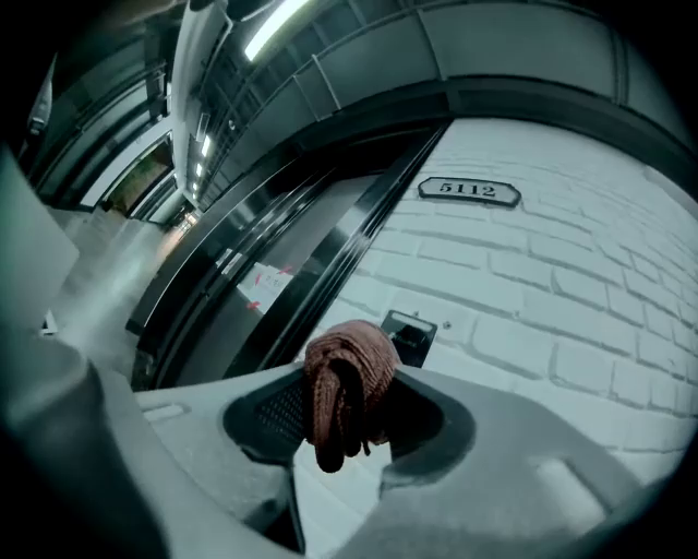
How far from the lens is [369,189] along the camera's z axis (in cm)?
44.7

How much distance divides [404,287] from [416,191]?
12.55 inches

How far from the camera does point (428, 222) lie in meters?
0.338

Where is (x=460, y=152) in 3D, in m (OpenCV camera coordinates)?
(0.445, -0.514, 0.497)

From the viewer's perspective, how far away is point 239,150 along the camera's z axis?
2.249 metres

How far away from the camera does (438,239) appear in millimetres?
300

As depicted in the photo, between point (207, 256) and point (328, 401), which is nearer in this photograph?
point (328, 401)

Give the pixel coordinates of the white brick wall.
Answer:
[566,285]

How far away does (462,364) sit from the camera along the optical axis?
0.567 ft

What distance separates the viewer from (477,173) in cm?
38.7

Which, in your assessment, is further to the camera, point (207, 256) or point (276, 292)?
point (207, 256)

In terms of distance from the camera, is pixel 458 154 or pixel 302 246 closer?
pixel 458 154

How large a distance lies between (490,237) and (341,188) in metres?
1.131

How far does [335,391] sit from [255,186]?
2461mm

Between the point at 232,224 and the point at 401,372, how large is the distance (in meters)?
2.181

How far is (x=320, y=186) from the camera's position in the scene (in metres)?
1.208

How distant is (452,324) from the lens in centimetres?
20.7

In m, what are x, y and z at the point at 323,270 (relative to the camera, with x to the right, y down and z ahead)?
(-0.053, -0.017, 0.311)
